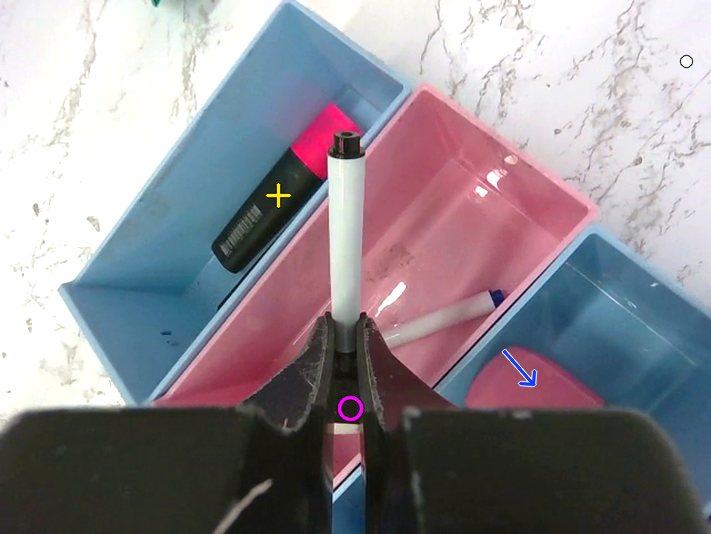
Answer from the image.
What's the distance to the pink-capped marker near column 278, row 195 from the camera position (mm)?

231 mm

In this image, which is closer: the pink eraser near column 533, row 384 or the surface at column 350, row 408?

The surface at column 350, row 408

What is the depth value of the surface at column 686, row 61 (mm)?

190 mm

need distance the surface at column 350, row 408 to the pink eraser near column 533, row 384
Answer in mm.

91 mm

